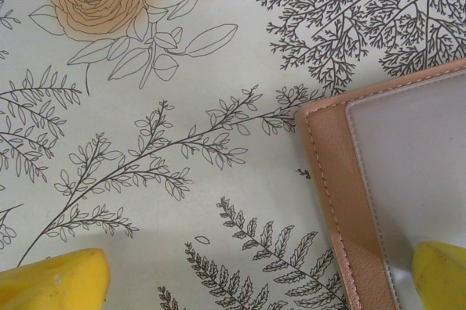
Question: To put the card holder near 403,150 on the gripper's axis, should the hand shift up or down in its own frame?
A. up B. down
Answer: A

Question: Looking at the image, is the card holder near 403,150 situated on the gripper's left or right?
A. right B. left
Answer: A

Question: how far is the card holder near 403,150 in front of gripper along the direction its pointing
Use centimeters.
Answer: 1.7 centimeters.

